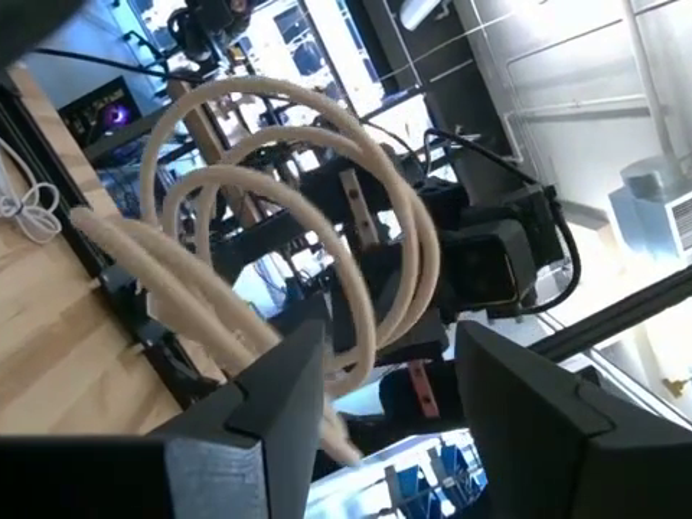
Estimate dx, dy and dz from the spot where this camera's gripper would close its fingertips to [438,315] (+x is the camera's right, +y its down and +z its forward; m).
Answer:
(0.047, 0.014, 0.181)

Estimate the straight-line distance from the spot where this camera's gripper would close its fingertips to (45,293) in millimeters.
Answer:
565

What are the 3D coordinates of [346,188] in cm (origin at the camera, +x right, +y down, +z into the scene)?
(0.1, -4.4, 29.1)

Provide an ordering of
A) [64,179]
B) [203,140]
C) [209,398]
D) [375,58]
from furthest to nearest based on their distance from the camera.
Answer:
[375,58] > [203,140] > [64,179] > [209,398]

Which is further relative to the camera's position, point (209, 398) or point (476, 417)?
point (476, 417)

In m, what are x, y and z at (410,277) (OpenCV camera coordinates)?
(0.027, 0.008, 0.198)

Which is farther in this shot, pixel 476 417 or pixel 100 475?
pixel 476 417

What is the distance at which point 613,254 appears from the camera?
12.733 feet

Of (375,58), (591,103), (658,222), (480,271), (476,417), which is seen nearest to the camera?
(476,417)

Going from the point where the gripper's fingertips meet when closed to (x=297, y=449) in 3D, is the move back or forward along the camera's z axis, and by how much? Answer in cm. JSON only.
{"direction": "back", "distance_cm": 3.3}

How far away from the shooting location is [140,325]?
25.92 inches

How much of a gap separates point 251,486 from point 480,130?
202.68 inches

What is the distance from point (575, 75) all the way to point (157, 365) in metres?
3.84

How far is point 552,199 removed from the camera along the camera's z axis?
346 millimetres

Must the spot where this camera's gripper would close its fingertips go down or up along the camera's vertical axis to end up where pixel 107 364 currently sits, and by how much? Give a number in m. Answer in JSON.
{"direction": "down", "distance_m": 0.112}

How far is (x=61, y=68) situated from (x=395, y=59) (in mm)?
2924

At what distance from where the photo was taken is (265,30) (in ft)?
14.34

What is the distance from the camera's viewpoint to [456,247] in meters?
0.30

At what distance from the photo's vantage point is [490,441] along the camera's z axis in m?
0.09

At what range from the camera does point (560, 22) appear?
3.44 m

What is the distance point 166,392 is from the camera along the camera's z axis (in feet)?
2.24

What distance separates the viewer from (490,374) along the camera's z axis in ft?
0.28

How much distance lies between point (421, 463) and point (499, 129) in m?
3.51

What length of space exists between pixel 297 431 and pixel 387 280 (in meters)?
0.20

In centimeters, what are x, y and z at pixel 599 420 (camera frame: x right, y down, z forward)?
(3.4, 2.1, 6.1)
